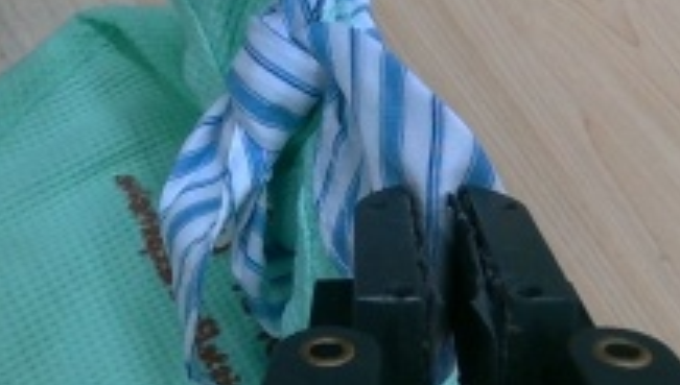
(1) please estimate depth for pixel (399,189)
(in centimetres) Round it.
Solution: ~9 cm
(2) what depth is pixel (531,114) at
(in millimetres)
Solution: ~243 mm
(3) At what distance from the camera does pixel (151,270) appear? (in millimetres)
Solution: ~186 mm
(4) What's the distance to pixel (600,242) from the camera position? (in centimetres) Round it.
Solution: ~22 cm
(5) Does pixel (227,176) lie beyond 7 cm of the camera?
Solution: yep
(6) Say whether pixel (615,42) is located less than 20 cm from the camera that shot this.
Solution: nope
